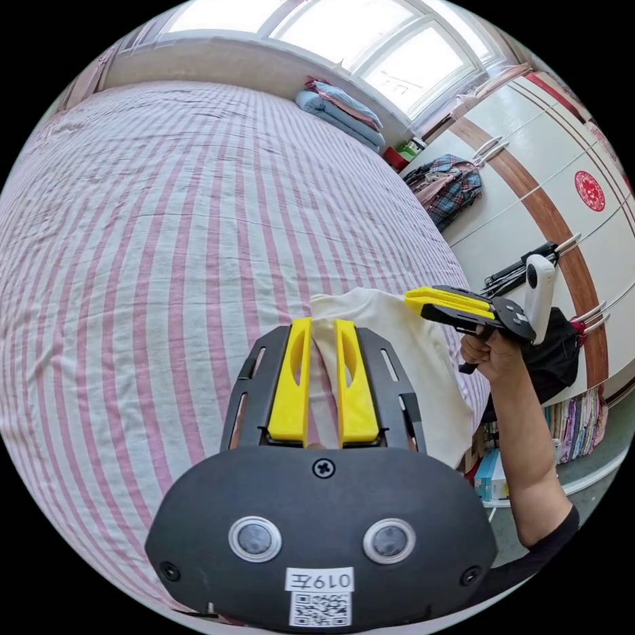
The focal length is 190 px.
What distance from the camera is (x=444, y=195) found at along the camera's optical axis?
4.555ft

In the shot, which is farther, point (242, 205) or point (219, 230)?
point (242, 205)

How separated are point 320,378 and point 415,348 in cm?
22.6

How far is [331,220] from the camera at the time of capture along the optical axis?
0.441 meters

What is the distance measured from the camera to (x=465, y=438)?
324 mm

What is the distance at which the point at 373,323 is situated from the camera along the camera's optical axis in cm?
31.2

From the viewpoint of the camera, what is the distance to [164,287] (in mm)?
195

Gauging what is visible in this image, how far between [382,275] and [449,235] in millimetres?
1908

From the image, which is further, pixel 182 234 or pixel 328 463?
pixel 182 234

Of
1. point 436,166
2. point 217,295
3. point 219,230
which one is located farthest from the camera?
point 436,166

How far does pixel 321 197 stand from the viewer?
18.30 inches

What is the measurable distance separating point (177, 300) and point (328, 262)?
271 mm

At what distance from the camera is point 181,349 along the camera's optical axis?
0.185 m

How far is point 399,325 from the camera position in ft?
1.153

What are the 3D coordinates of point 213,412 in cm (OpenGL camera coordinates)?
(-11.6, -10.5, -17.9)

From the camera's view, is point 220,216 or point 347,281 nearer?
point 220,216

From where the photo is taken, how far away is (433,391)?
1.134 feet

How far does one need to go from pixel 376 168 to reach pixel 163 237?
1249 millimetres

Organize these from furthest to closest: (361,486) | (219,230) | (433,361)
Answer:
(433,361)
(219,230)
(361,486)

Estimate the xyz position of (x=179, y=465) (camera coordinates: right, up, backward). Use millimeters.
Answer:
(-151, -160, -135)

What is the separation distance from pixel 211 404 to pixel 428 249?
3.079 feet

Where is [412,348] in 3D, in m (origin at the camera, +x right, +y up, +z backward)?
(0.195, -0.062, -0.359)

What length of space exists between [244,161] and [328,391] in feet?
1.814
